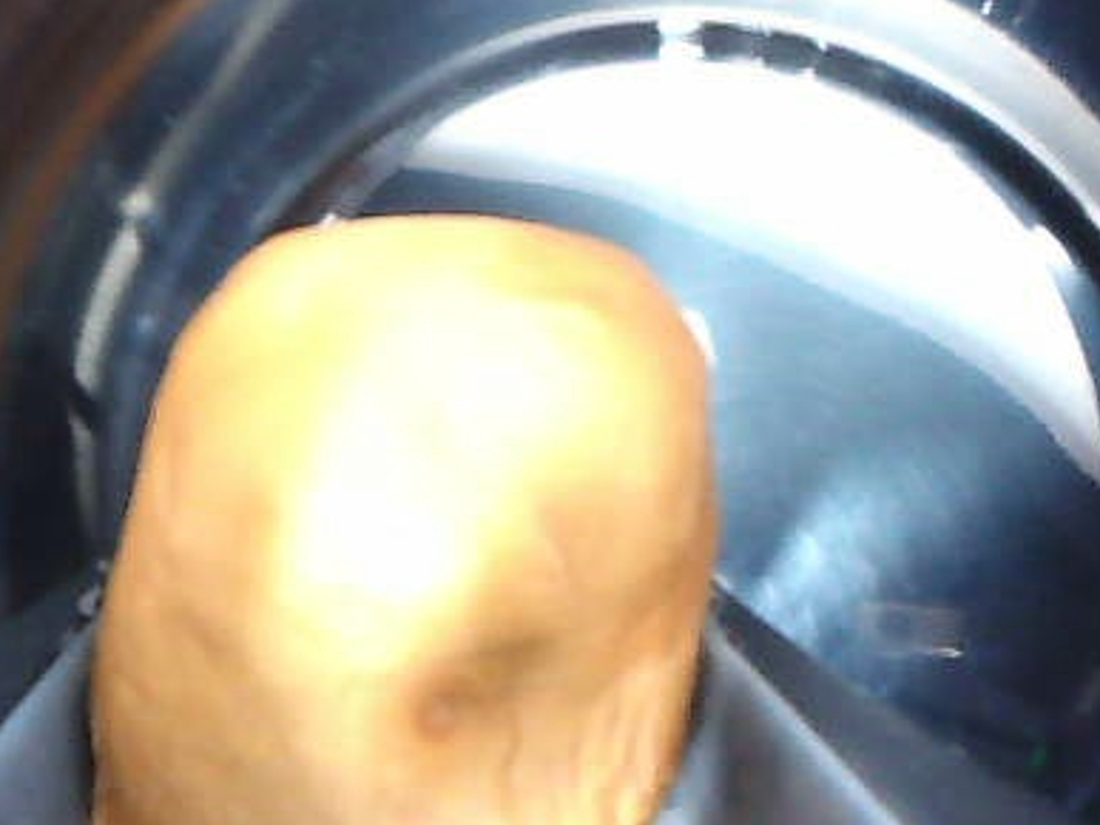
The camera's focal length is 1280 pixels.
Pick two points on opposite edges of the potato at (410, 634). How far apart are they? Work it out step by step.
Real size: about 4.9 cm
Edges: (110, 586), (691, 679)
Size in the image = sqrt((691 - 110)^2 + (679 - 586)^2) = 588 px
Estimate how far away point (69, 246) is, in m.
0.162
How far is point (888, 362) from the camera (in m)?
0.177
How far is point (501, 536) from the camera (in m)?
0.097
